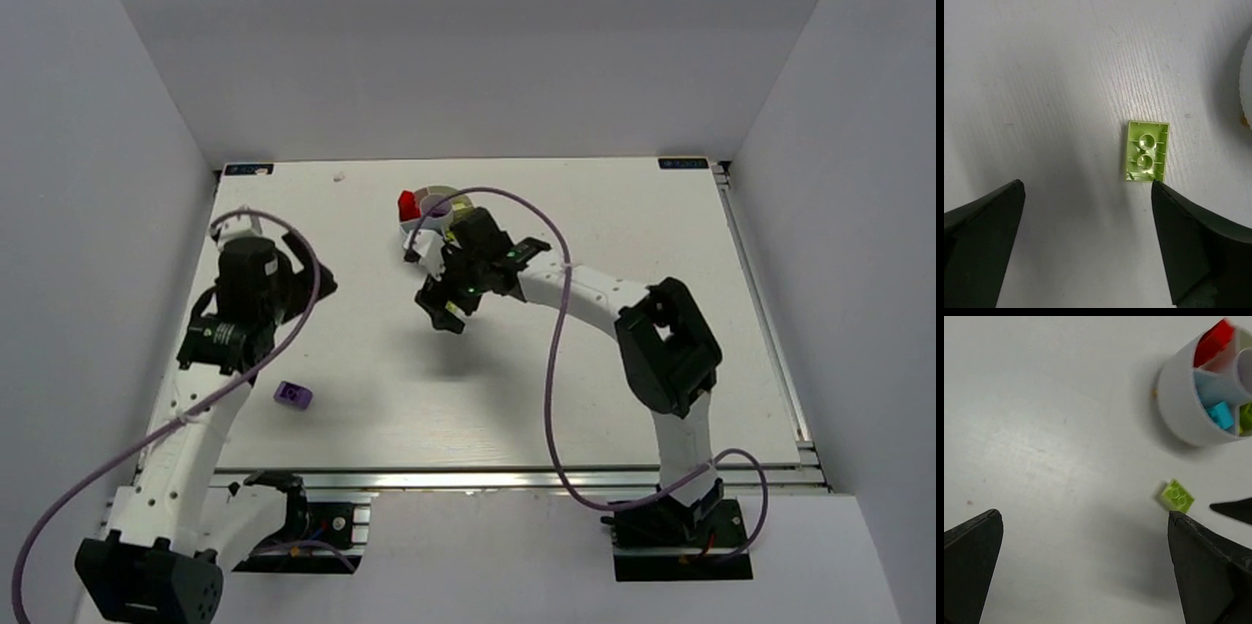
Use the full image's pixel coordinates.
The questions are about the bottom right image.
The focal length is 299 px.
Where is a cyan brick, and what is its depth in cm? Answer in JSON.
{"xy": [1219, 416], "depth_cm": 36.6}
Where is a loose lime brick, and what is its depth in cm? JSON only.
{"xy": [1177, 496], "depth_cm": 42.0}
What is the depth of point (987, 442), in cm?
34.9
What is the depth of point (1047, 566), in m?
0.367
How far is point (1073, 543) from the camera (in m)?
0.381
